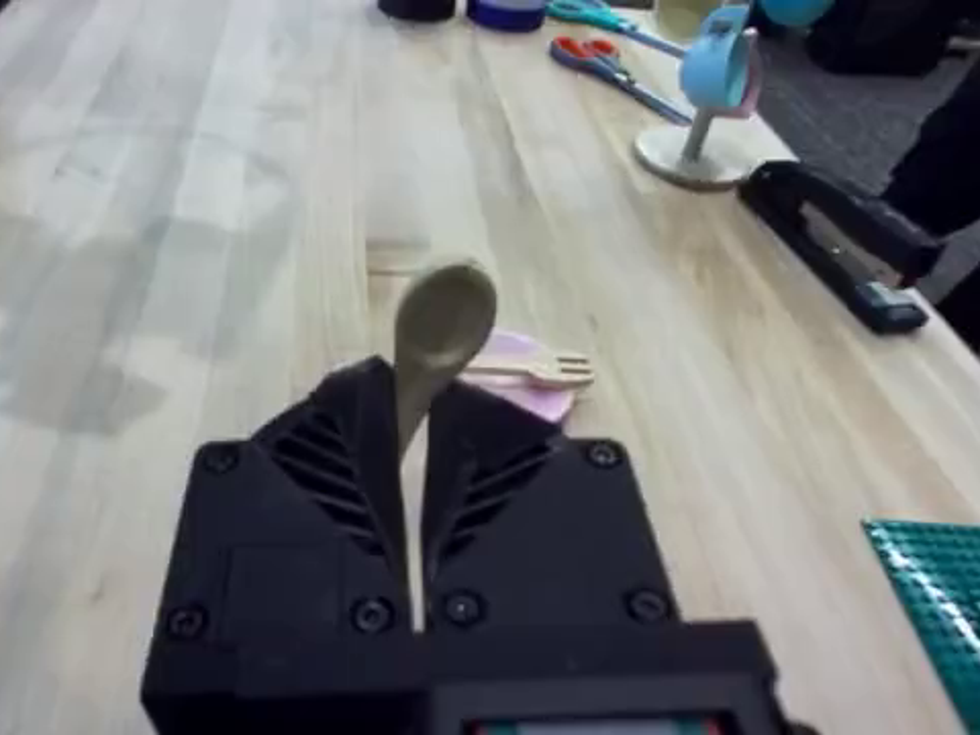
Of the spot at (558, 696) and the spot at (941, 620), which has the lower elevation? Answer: spot at (941, 620)
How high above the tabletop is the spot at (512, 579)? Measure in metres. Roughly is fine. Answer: 0.21
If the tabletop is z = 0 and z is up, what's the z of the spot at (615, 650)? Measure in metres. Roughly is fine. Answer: 0.22
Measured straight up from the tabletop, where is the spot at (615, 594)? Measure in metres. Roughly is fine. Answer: 0.21
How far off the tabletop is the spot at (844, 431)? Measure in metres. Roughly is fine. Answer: 0.00
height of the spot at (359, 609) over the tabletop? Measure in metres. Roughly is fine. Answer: 0.21
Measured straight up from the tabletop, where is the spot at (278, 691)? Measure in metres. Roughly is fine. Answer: 0.22
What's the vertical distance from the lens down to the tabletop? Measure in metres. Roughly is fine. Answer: 0.30
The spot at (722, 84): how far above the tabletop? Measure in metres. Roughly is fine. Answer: 0.10
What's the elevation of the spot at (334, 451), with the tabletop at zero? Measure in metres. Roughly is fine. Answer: 0.20
